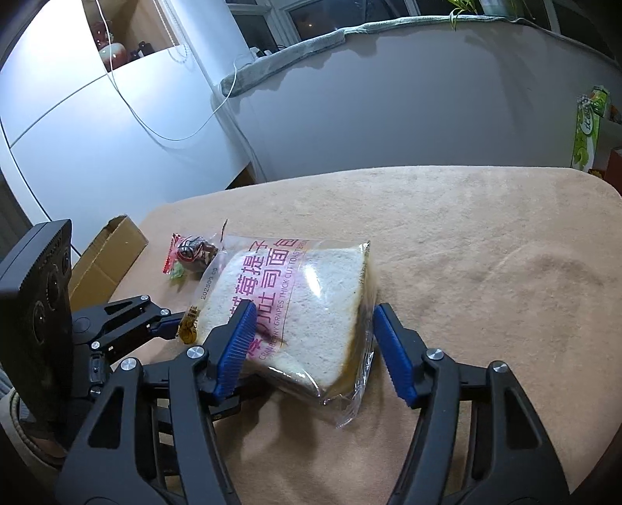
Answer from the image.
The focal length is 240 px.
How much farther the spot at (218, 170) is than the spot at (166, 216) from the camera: 31 cm.
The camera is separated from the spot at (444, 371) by 6 cm.
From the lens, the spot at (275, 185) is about 30 cm away.
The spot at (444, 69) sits 39 cm from the camera.
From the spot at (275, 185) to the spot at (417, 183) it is 17 cm.
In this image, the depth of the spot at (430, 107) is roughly 47 cm.
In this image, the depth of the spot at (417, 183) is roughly 20 cm.
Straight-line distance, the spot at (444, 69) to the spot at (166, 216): 69 cm.
